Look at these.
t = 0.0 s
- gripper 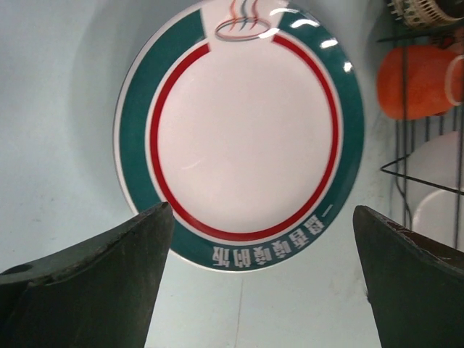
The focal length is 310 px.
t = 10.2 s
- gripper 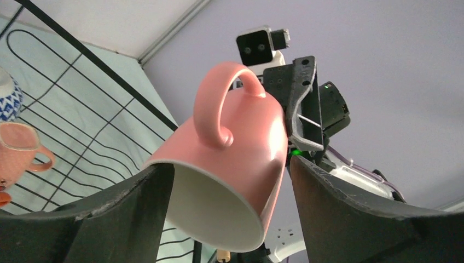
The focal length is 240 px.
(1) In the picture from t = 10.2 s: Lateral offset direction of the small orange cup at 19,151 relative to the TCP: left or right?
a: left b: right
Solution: a
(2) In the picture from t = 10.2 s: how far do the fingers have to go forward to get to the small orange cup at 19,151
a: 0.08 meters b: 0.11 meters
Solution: a
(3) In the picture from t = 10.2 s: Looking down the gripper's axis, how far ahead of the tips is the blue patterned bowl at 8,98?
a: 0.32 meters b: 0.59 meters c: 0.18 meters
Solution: c
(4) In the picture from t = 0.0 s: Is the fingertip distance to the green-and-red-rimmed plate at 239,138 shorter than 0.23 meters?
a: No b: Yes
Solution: b
